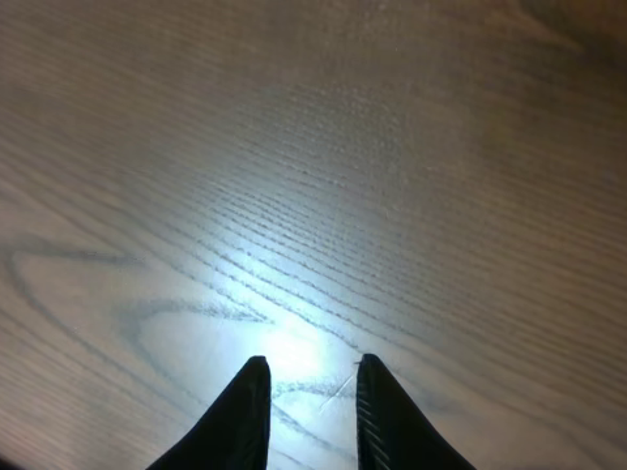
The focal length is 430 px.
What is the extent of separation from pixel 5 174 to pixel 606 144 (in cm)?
32.4

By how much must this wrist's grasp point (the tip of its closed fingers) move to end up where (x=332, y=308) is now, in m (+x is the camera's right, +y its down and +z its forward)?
(0.010, 0.005, 0.133)

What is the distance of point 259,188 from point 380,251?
0.07 metres

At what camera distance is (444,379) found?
22.3 centimetres

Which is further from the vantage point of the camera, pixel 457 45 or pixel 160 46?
pixel 160 46

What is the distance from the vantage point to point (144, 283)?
251 mm

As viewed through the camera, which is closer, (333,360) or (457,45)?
(457,45)

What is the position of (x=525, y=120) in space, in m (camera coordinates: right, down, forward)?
(0.095, -0.051, 0.188)

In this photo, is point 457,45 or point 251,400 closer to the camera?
point 251,400

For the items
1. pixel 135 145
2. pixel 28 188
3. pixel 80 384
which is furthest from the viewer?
pixel 80 384

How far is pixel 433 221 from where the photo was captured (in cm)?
20.7

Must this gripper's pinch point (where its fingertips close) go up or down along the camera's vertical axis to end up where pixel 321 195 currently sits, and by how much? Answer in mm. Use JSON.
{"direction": "up", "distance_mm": 55}

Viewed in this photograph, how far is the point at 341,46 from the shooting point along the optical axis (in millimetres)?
198

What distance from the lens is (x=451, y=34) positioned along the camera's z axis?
18.7 cm

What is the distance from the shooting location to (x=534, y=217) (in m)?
0.20

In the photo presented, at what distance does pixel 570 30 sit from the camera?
177 millimetres

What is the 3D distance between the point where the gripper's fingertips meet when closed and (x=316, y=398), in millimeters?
159

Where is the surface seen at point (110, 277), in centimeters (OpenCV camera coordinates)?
(-12.3, 2.6, 25.6)

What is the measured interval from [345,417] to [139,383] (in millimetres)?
133

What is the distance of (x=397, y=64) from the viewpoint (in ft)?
0.64

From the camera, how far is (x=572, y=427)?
0.701 feet

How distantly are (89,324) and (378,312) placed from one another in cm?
18.2

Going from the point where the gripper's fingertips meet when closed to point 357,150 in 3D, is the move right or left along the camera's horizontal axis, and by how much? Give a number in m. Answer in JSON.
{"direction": "right", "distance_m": 0.022}

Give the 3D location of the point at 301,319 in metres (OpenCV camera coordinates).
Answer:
(-0.007, 0.046, 0.234)

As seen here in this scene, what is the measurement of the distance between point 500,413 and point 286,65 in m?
0.21

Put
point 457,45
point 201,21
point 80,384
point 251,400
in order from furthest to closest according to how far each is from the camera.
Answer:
point 80,384
point 201,21
point 457,45
point 251,400

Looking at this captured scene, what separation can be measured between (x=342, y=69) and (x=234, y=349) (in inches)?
6.46
